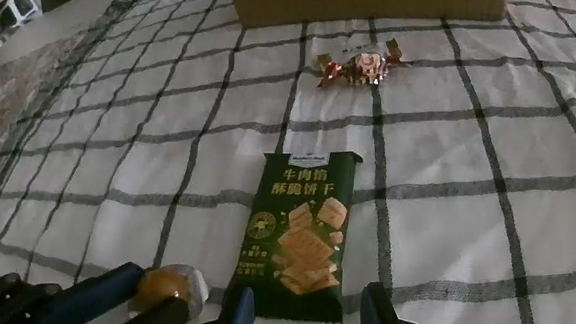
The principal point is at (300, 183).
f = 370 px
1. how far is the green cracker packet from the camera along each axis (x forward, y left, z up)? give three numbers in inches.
(6.4, 0.2, -0.7)
